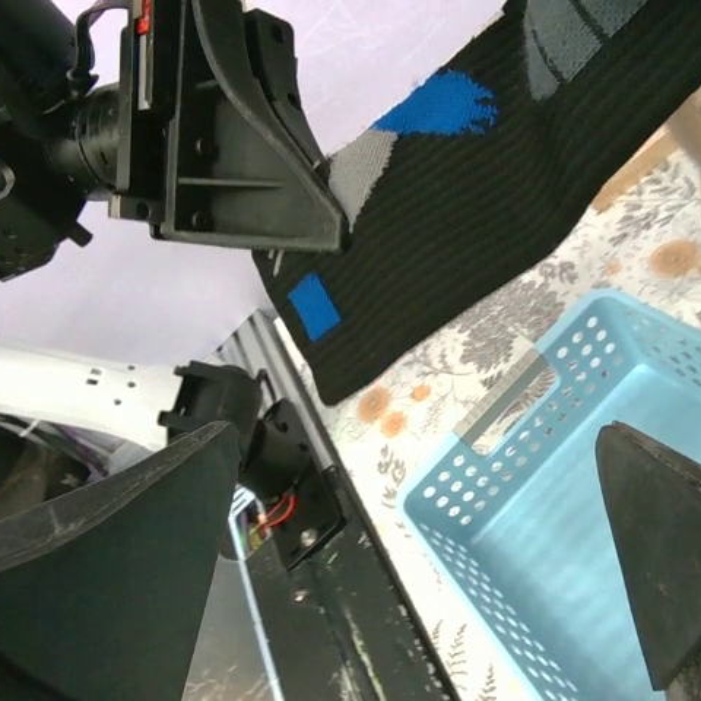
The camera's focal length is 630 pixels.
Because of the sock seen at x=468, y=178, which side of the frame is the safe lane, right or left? left
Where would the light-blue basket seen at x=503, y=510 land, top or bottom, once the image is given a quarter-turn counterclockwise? top
